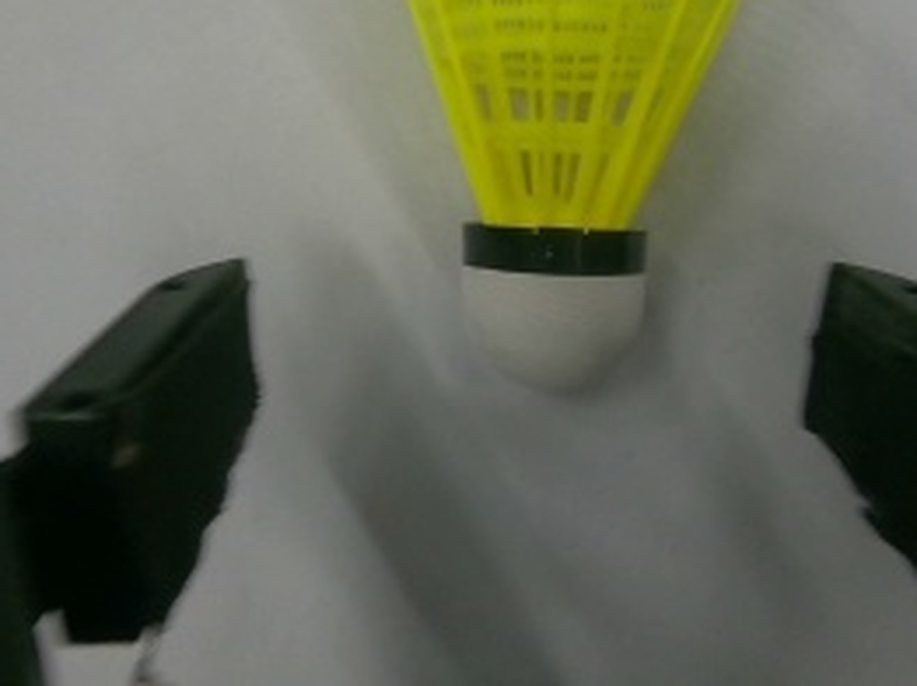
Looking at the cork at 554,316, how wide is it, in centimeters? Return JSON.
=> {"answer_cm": 2.4}
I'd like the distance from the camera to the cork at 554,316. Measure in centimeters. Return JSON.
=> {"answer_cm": 10.1}
